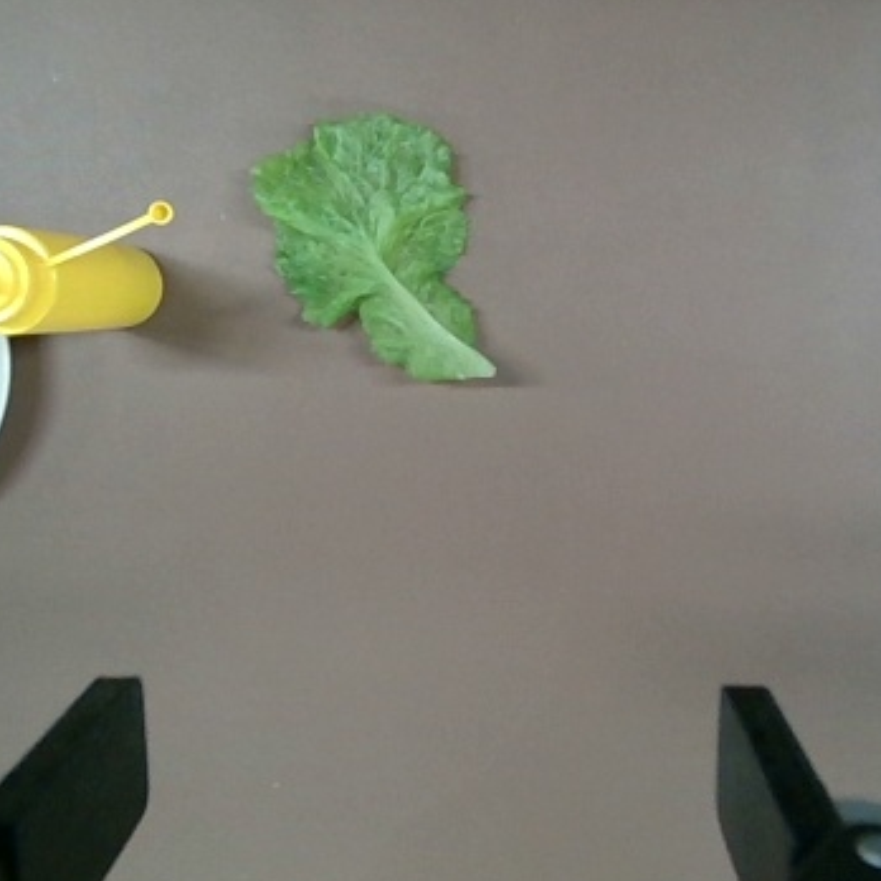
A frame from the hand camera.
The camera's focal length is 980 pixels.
> To carry something from the yellow squeeze bottle at pixel (x=18, y=282) over to the leaf at pixel (x=360, y=201), which direction in the camera image does the arm travel, right or left?
right
> Would pushing the yellow squeeze bottle at pixel (x=18, y=282) to the left, as seen from the camera, move it toward the leaf at pixel (x=360, y=201)?
no
